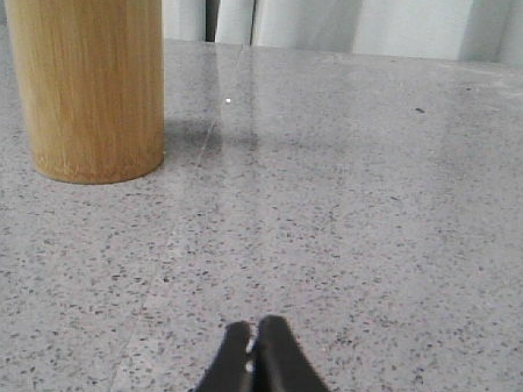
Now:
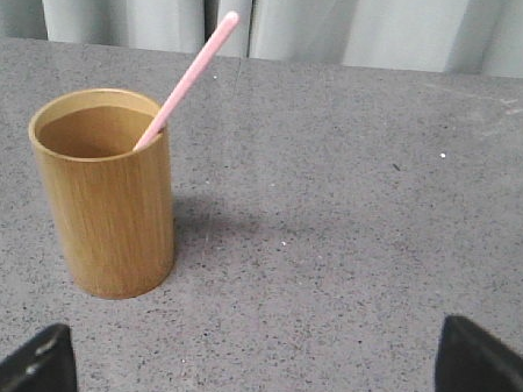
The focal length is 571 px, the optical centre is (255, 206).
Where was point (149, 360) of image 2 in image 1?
[124, 231]
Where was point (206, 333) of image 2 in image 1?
[200, 213]
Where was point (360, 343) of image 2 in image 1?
[400, 228]
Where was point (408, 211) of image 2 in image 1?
[439, 138]
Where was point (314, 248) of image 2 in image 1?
[332, 158]
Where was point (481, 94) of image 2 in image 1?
[501, 72]
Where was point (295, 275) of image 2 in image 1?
[312, 175]
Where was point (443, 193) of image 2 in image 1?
[477, 128]
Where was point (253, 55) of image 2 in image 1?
[257, 43]
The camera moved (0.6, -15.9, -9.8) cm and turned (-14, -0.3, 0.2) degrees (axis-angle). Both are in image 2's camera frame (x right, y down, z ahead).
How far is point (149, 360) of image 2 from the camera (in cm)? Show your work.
Match in image 1: (124, 231)
Lens distortion: small
Without the rotation = (124, 231) rotated by (14, 0.3, -0.2) degrees = (124, 90)
Disparity in y = 90 - 360 = -270 px
Pixels from centre = 90 - 206 = -116 px
Depth = (focal length * move down - pixels from centre * move ahead) / disparity = (571 * (-15.9) - (-116) * (-9.8)) / (-270) = (-9078.9 - 1136.8) / (-270) = -10215.7 / (-270) = 37.8 cm
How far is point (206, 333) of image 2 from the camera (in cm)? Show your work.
Match in image 1: (200, 213)
Lens distortion: small
Without the rotation = (200, 213) rotated by (14, 0.3, -0.2) degrees = (201, 71)
Disparity in y = 71 - 333 = -262 px
Pixels from centre = 71 - 206 = -135 px
Depth = (focal length * move down - pixels from centre * move ahead) / disparity = (571 * (-15.9) - (-135) * (-9.8)) / (-262) = (-9078.9 - 1323) / (-262) = -10401.9 / (-262) = 39.7 cm
